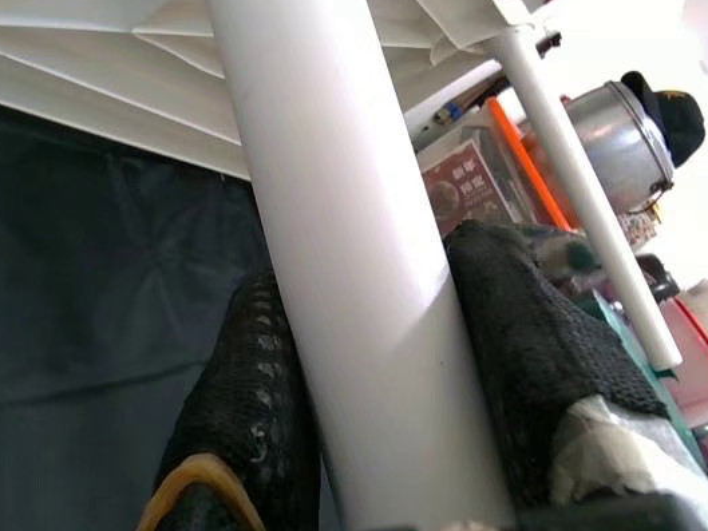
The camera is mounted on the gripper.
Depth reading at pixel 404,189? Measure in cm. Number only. 8.1
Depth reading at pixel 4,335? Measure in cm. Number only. 31.2
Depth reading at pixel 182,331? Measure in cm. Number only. 43.0
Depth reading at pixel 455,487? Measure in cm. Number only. 6.9
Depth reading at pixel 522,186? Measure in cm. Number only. 109.2
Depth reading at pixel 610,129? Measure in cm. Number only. 106.2
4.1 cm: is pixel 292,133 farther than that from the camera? yes
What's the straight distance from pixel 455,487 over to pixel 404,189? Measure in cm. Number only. 4.2
